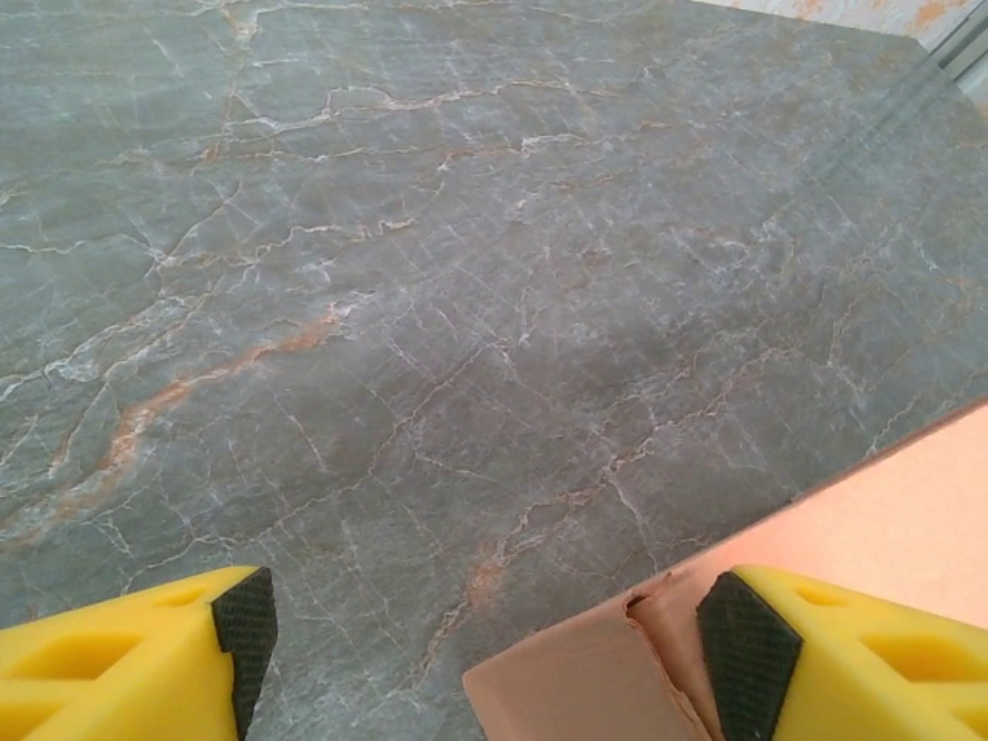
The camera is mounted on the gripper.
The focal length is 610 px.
What's the along-axis gap between the gripper tips and the box @ x=897, y=531 in metres? 0.023 m more.
How far does the box @ x=897, y=531 sit to either side of the jaws in metres? 0.077 m right.
